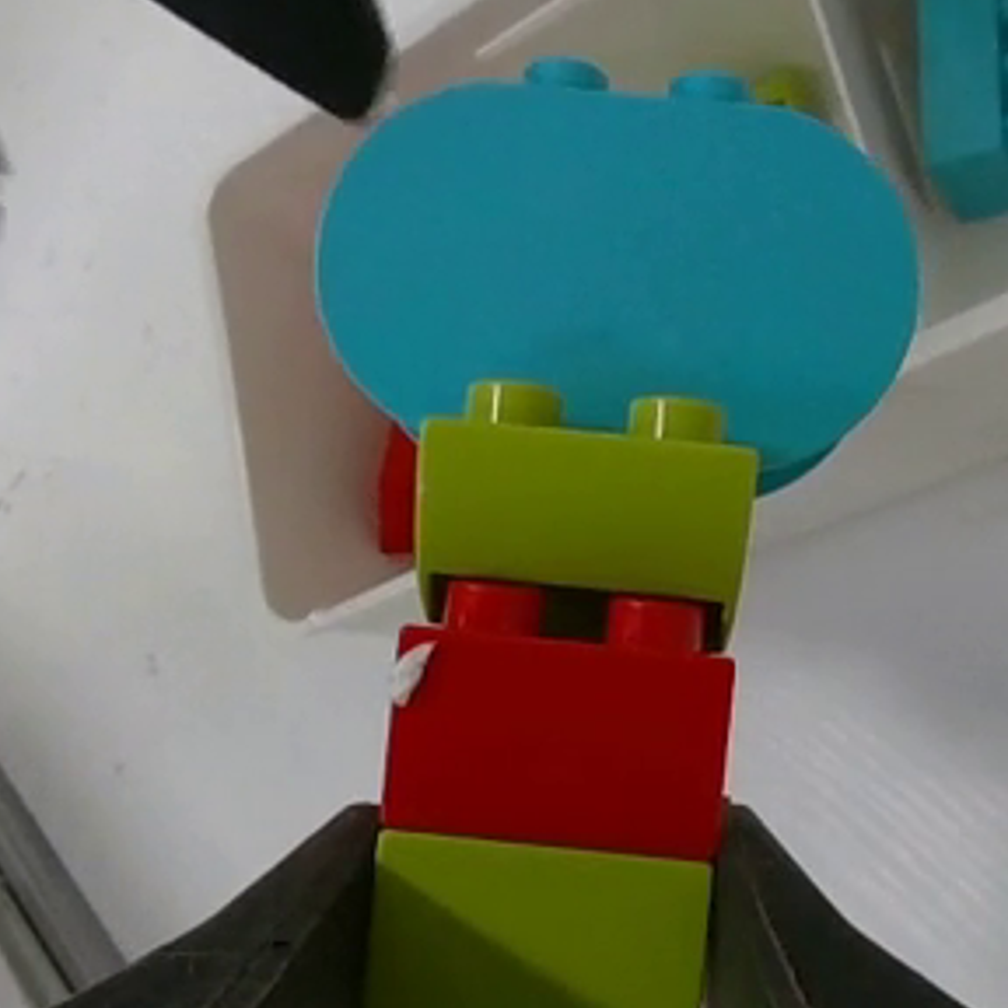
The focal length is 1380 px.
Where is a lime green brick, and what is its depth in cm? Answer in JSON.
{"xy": [523, 946], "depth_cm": 12.6}
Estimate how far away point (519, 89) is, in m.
0.142
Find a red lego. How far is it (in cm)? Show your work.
Pixel: (533, 736)
Opposite edges: (399, 701), (727, 736)
Apparent size = √((727 − 399)² + (736 − 701)²) = 330 px
True size ≈ 3.0 cm
Distance = focal length × true size / apparent size = 1380 × 3.0 / 330 = 12.5 cm
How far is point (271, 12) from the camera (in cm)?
20.6
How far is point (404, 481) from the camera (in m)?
0.388
